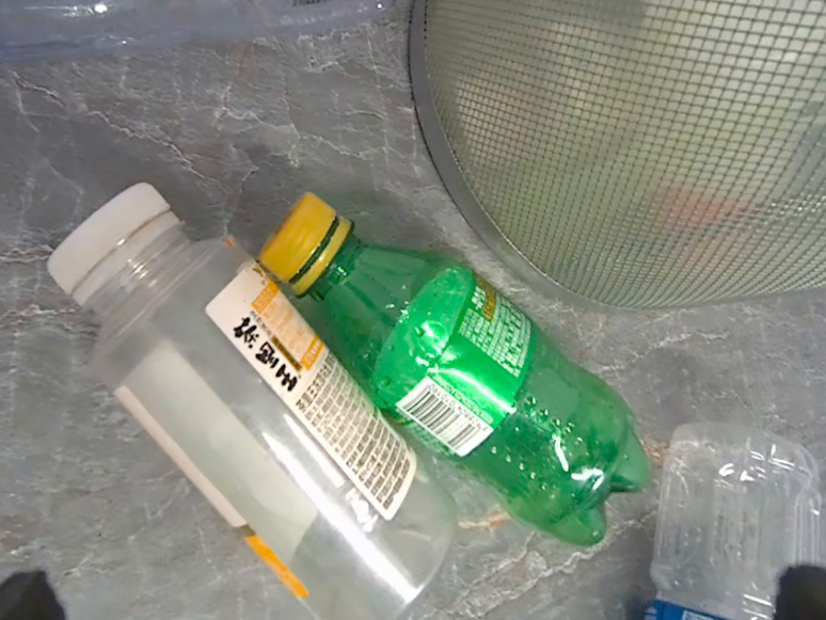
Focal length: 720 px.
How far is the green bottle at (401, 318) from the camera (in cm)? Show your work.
Actual span ≈ 14.8 cm
Edges: (286, 221), (608, 494)
Apparent span = √((608 - 286)² + (494 - 221)²) = 422 px
Depth = focal length · actual span / apparent span = 720 · 14.8 / 422 = 25.3 cm
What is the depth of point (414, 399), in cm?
24.7
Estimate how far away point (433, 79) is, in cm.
32.3
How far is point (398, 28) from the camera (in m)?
0.341
